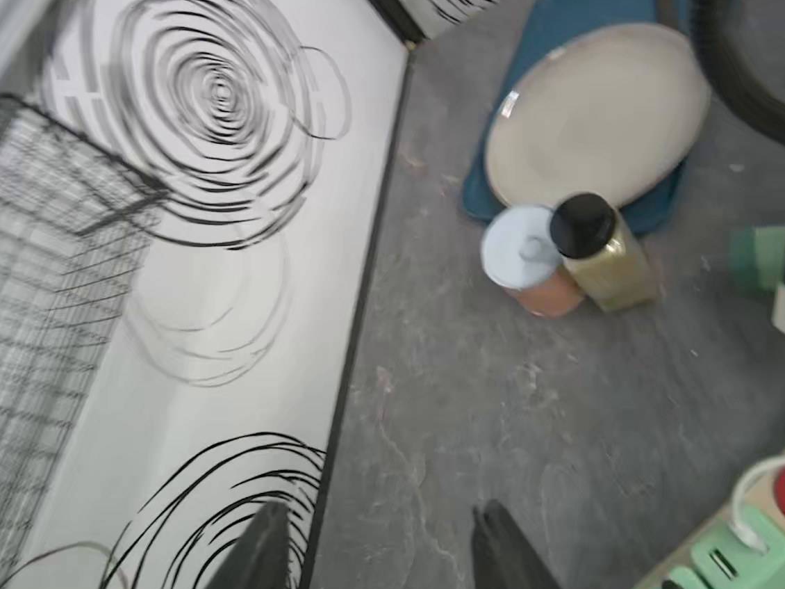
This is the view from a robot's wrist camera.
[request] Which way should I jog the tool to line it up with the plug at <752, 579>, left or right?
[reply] That's right.
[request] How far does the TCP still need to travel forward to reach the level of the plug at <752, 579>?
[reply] Approx. 2.5 inches.
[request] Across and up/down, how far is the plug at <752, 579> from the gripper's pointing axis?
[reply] It's 6.6 inches to the right and 5.2 inches down.
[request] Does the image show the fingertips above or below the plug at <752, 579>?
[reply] In the image, the fingertips are above the plug at <752, 579>.
